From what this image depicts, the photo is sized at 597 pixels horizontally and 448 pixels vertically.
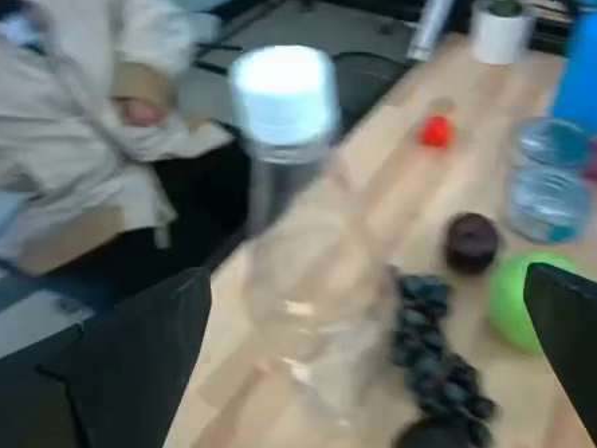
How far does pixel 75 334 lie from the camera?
0.243ft

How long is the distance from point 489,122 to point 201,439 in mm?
486

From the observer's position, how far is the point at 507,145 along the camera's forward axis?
0.519 metres

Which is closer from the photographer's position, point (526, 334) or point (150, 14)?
point (526, 334)

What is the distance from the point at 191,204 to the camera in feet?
2.603

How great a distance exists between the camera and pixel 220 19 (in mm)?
2560

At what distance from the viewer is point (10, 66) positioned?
670mm

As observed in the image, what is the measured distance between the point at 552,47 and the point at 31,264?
2.821ft

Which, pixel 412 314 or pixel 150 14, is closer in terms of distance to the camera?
pixel 412 314

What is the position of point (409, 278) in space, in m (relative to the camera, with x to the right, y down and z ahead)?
(0.096, 0.047, 0.370)

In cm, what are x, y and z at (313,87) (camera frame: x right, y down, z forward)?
(0.5, -4.3, 13.6)

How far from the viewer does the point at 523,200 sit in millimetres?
419

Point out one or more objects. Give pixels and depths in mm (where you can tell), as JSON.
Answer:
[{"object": "person", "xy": [31, 125], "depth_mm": 710}, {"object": "clear bottle", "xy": [293, 232]}, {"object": "dark grapes", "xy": [439, 360], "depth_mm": 327}]

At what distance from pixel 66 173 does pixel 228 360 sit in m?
0.504

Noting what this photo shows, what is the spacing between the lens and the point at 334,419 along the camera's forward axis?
0.345m

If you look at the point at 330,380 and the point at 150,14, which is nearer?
the point at 330,380

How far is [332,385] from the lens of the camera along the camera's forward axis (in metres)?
0.247

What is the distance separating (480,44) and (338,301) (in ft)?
1.923
